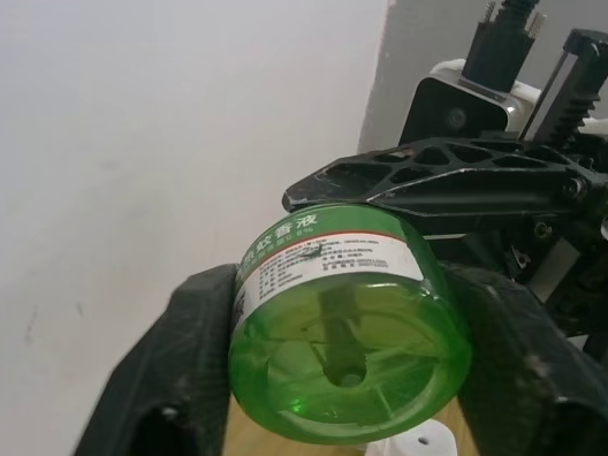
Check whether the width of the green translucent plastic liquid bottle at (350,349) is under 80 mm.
Yes
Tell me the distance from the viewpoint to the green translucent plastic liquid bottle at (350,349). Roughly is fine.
Roughly 77 mm from the viewpoint.
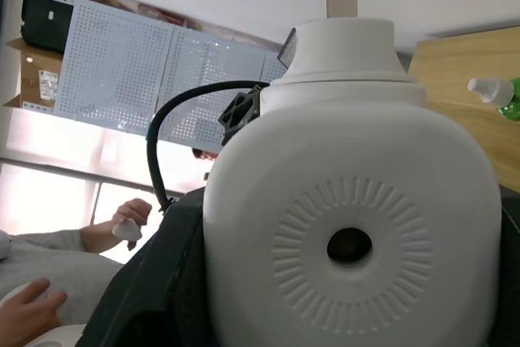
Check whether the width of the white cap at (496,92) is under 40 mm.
Yes
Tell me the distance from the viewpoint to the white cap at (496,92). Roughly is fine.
Roughly 377 mm from the viewpoint.
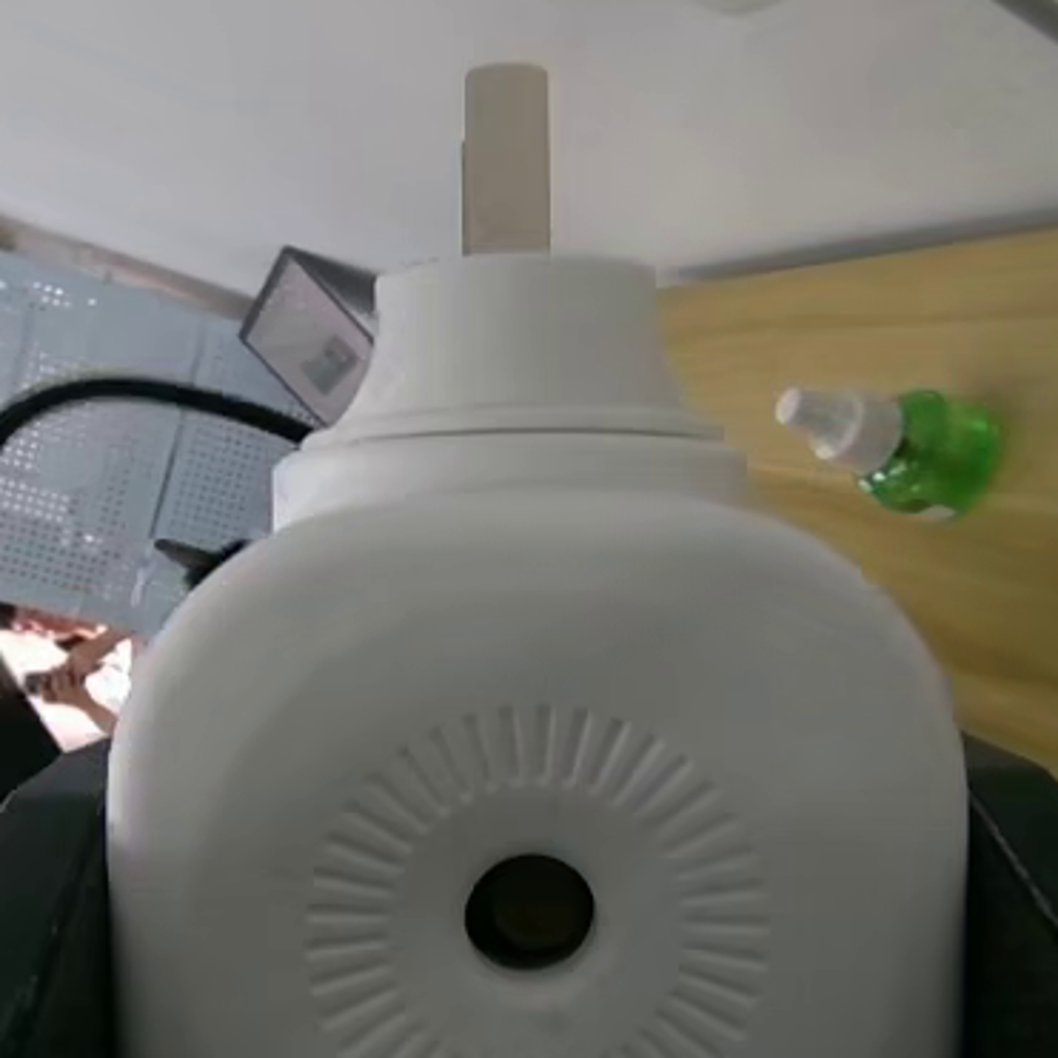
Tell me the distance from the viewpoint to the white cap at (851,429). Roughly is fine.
Roughly 390 mm from the viewpoint.
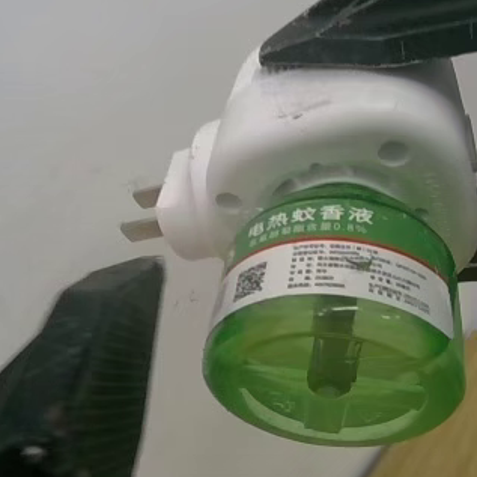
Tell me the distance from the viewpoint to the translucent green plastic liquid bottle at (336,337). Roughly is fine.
Roughly 85 mm from the viewpoint.
